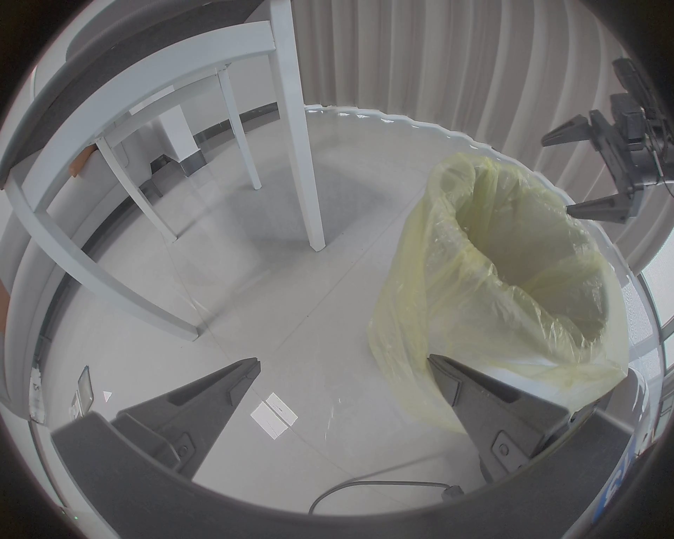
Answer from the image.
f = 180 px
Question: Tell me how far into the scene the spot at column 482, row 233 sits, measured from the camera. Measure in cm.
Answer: The depth is 22.6 centimeters.

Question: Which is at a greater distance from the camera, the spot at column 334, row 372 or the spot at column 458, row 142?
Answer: The more distant is the spot at column 458, row 142.

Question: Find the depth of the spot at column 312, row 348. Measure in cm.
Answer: It's roughly 30.5 centimeters from the lens.

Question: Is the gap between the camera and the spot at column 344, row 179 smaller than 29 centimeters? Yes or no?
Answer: no

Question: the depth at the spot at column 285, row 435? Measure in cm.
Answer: Looks like 22.2 centimeters.

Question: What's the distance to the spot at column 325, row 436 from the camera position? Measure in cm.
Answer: Roughly 22.0 centimeters from the viewpoint.

